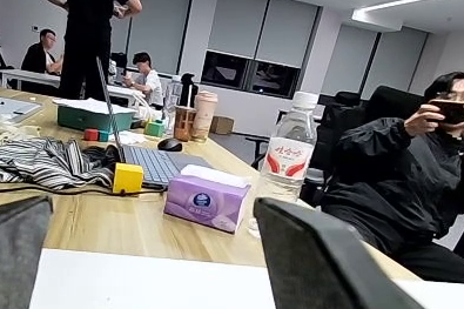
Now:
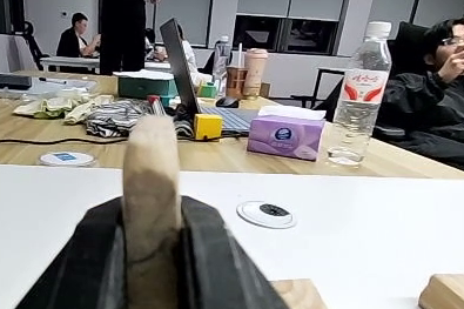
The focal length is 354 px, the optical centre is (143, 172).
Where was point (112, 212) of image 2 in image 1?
on the gripper
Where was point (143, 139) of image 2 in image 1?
moved
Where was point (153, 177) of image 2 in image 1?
moved
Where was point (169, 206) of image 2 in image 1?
moved
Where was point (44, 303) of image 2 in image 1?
on the gripper
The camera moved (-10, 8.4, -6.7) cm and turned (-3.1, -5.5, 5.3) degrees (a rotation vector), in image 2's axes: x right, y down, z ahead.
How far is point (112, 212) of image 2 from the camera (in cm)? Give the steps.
Same point in image 1: it moves with the camera, so can't triangulate
Depth by eye ≈ 8.1 cm
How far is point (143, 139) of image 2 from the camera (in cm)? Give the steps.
Same point in image 1: it moved, so can't triangulate
Depth by eye ≈ 7.2 cm
